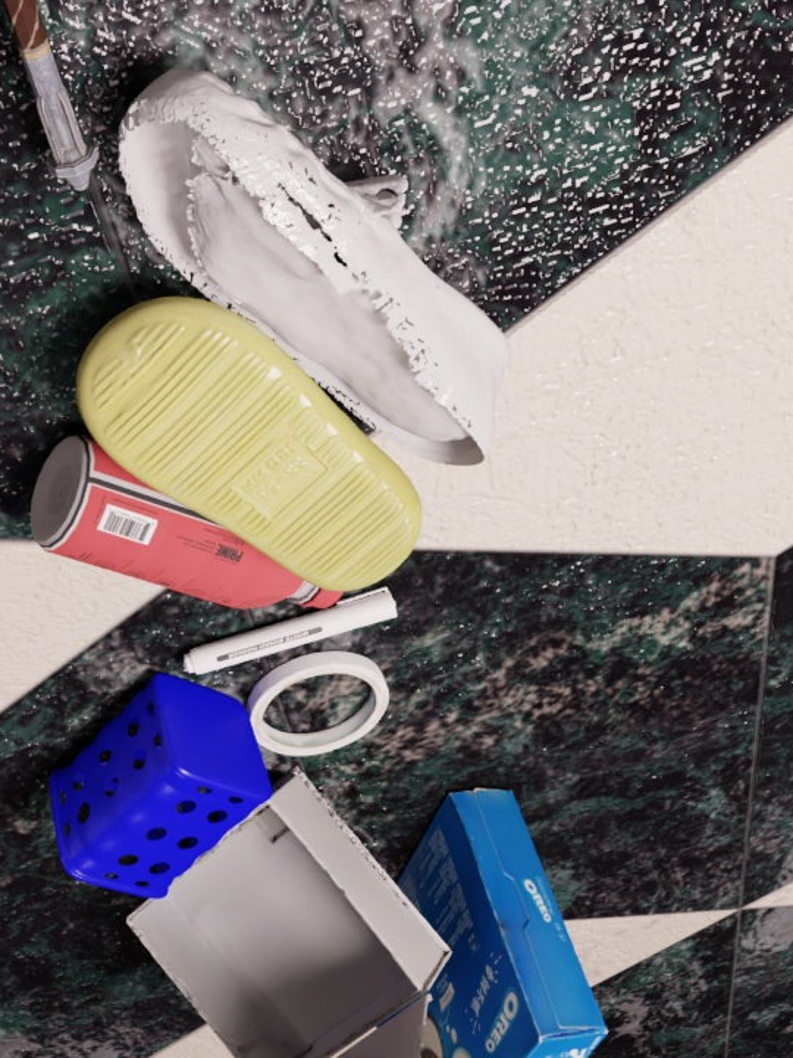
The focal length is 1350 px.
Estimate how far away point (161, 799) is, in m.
0.803
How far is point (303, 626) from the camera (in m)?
0.808
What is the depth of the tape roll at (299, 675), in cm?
87.6
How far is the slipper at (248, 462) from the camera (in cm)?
65.7
